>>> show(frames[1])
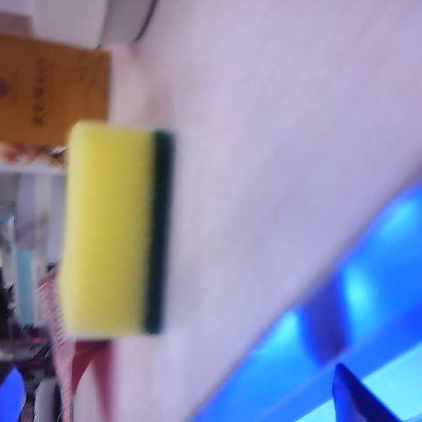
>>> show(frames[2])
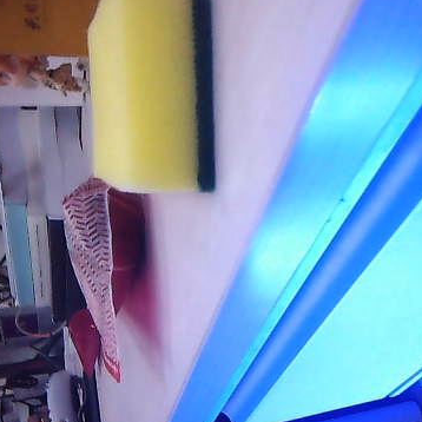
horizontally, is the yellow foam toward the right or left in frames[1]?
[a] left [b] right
a
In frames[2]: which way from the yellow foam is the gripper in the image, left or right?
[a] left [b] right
b
